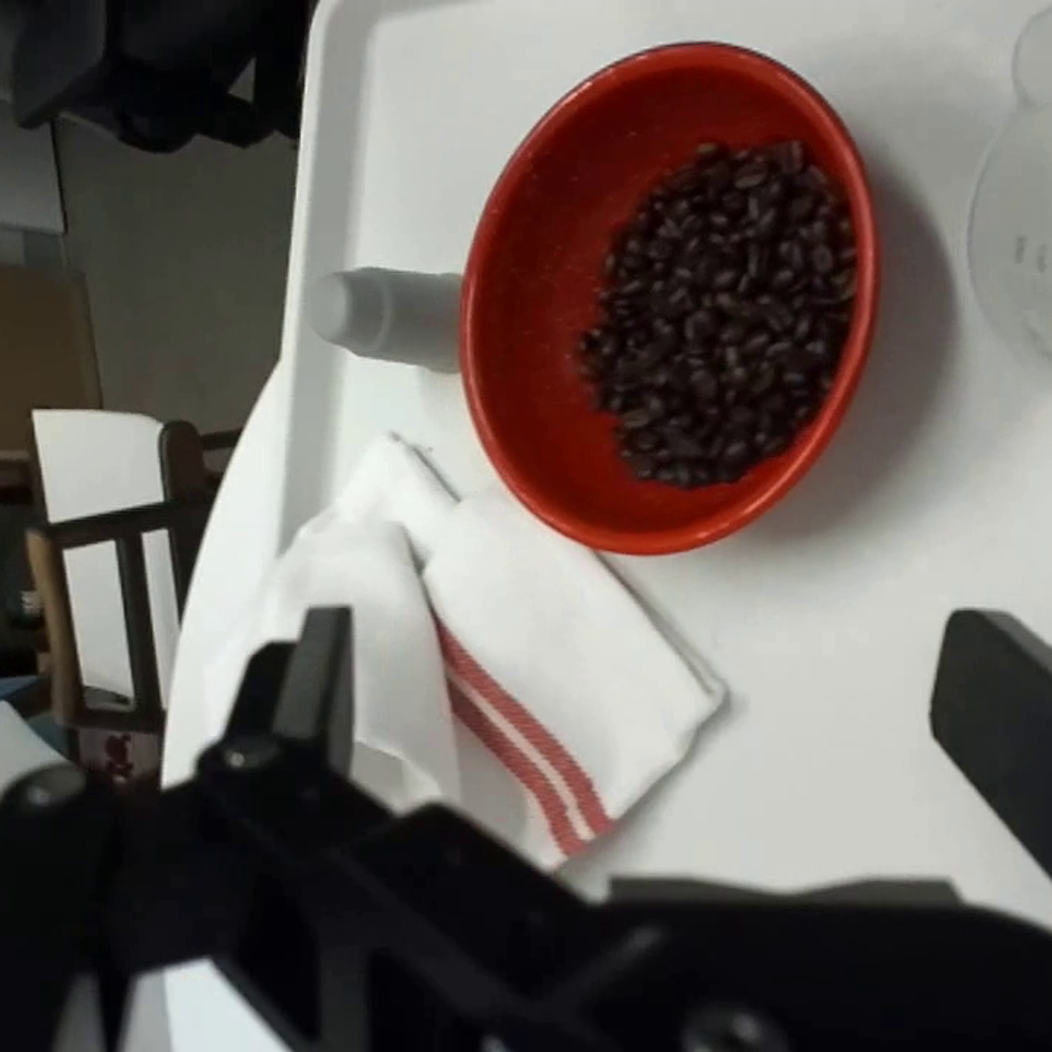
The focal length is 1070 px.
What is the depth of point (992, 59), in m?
0.317
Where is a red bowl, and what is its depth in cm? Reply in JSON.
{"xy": [680, 97], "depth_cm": 36.0}
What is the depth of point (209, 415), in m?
2.125
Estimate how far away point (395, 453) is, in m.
0.514
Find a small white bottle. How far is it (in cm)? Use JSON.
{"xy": [382, 311], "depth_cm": 45.0}
